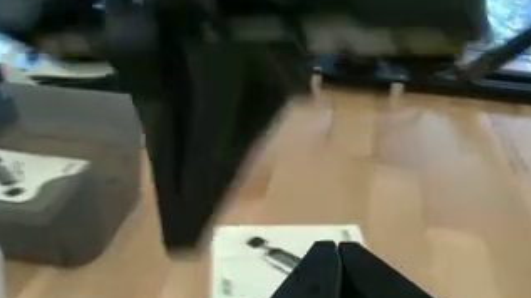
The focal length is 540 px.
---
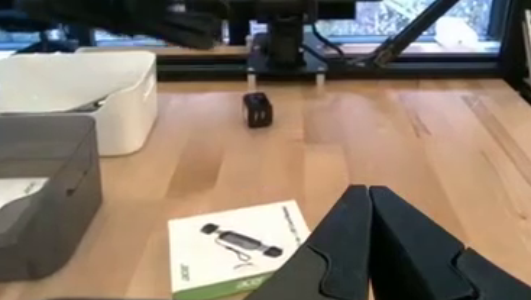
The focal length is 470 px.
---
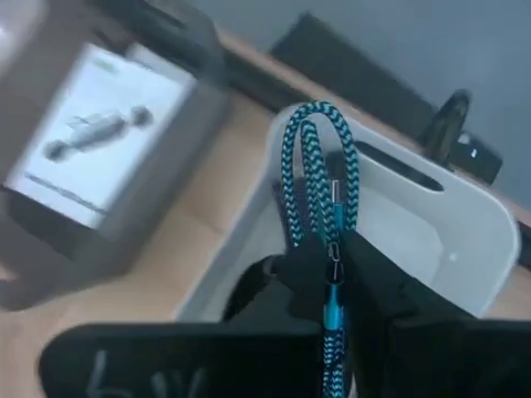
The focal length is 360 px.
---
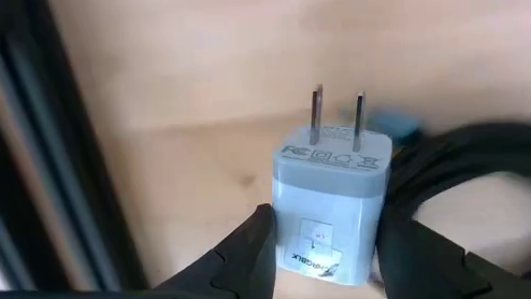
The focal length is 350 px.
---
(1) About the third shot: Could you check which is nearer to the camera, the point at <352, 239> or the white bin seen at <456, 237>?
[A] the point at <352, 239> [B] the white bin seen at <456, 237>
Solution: A
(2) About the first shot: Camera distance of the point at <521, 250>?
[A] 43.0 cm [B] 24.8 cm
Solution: A
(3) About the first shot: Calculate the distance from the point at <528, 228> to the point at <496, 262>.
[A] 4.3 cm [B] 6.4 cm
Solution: B
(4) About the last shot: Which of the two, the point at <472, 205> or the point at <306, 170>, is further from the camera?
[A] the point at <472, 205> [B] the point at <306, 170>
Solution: A
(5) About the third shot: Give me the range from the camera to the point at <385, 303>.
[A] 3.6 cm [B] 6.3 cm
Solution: B
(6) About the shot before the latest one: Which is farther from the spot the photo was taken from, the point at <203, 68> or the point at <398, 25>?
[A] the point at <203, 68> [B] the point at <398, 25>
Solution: B
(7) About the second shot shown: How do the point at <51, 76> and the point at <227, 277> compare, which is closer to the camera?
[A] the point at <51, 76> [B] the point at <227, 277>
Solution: B
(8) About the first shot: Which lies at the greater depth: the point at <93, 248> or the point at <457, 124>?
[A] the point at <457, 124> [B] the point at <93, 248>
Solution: A
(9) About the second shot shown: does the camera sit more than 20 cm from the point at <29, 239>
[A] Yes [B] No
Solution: A
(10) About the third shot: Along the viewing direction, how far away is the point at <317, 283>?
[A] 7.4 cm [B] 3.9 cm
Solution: A
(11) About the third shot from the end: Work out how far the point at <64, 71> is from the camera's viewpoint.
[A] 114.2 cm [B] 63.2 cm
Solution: B
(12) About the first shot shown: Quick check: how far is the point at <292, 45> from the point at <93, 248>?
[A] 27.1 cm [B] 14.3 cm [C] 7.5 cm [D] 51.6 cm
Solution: A
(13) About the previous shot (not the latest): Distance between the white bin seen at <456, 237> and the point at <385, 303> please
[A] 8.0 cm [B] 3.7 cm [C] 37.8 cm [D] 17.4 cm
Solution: D
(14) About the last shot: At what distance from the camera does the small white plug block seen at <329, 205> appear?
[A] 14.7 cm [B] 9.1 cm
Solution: B
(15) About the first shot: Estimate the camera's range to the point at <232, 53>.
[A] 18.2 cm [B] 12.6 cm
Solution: A
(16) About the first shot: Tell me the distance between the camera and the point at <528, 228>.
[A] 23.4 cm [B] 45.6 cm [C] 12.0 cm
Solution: B
